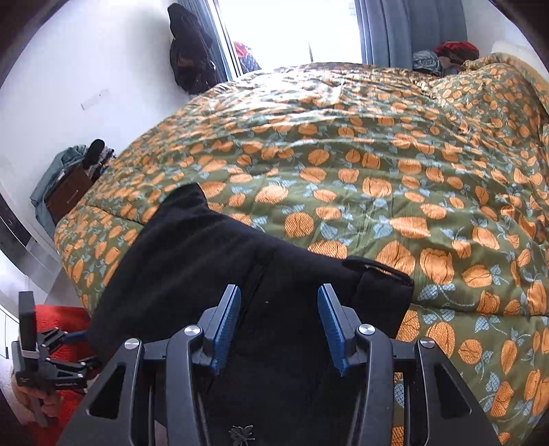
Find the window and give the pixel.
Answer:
(291,31)

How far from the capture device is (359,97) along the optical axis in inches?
23.10

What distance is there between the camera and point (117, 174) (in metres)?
0.573

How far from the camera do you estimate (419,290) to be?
166mm

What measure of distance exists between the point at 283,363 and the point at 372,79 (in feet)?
3.806

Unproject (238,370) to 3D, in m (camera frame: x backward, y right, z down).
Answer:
(-0.120, -0.026, 0.090)

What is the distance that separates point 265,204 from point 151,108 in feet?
8.047

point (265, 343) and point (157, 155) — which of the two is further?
point (157, 155)

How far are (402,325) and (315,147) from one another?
12.88 inches

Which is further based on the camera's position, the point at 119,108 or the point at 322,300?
the point at 119,108

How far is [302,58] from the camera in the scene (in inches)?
75.98

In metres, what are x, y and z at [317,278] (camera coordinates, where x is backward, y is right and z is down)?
(-0.132, 0.026, 0.027)

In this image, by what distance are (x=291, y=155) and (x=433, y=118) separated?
1.570 ft

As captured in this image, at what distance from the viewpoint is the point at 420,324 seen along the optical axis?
0.149 meters

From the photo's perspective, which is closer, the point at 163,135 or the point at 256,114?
the point at 256,114

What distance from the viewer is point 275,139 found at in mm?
422

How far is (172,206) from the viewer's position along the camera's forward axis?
0.260 metres

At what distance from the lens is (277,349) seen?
0.121 metres
